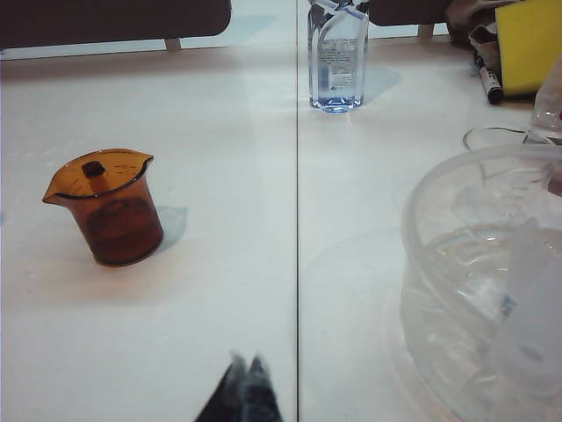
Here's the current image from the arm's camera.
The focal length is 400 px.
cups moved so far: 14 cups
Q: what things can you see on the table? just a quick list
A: amber cup, clear bottle, clear plastic tub, black-and-white marker, yellow item
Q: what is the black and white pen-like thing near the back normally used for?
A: writing or marking things
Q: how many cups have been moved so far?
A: 14 cups have been moved so far.
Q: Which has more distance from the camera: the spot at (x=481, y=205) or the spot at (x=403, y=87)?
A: The spot at (x=403, y=87)
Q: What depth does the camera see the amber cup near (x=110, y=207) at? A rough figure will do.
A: 25 cm
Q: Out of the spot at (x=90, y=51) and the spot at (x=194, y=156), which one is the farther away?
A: The spot at (x=90, y=51)
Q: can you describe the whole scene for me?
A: it's a white tabletop with a dark seam running down it, seen from above at an angle. a small amber cup with pouring lips sits on the left, and a big clear plastic tub is on the right. at the back there's a clear bottle, plus a marker and something flat and yellow in the corner.
